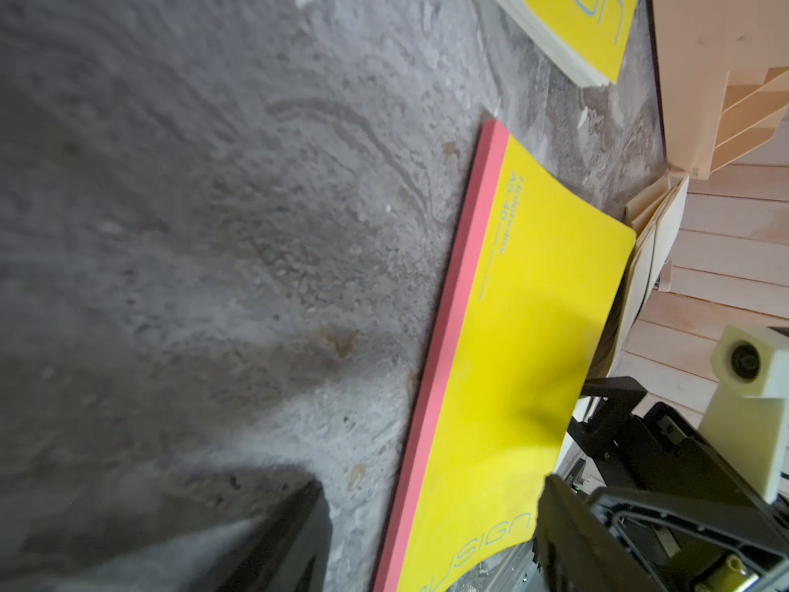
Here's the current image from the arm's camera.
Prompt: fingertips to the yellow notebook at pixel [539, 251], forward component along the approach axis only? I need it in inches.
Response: 3.1 inches

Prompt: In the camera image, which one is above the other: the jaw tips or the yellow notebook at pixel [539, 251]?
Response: the yellow notebook at pixel [539, 251]

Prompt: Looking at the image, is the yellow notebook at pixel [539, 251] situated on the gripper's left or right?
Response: right

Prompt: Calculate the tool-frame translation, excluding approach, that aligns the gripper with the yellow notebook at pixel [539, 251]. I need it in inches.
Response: right by 1.8 inches; up by 1.6 inches

